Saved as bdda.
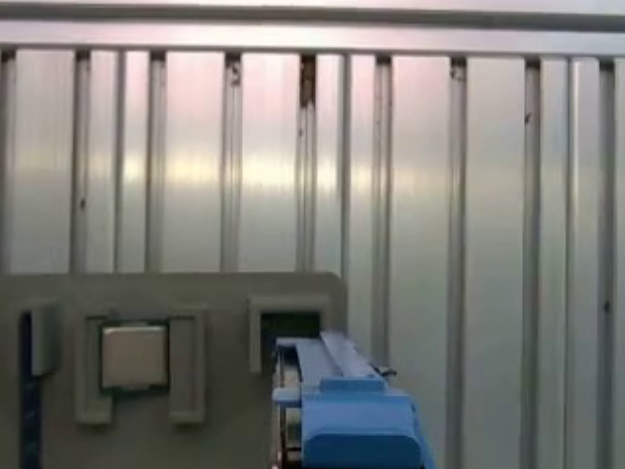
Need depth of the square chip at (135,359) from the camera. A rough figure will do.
Depth: 15 inches.
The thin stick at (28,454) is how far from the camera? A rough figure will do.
15 inches from the camera.
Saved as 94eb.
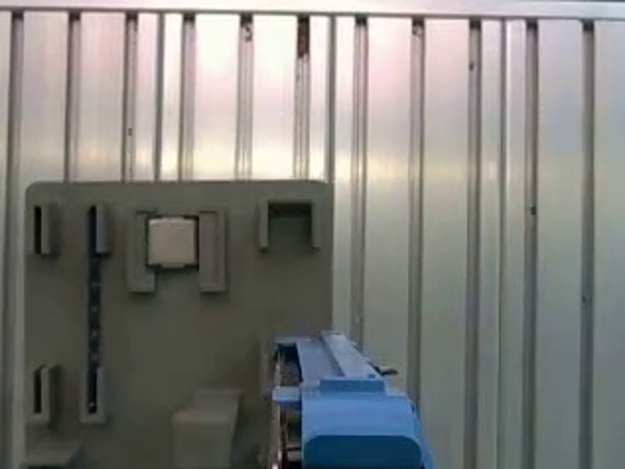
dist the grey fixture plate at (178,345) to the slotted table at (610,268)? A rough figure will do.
It comes to 12 inches.
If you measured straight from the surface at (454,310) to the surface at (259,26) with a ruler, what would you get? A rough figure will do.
9 inches
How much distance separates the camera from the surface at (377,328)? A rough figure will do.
About 21 inches.
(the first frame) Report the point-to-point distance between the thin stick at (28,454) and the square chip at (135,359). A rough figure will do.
roughly 3 inches
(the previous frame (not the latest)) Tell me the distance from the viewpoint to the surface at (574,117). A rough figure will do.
I'd say 17 inches.
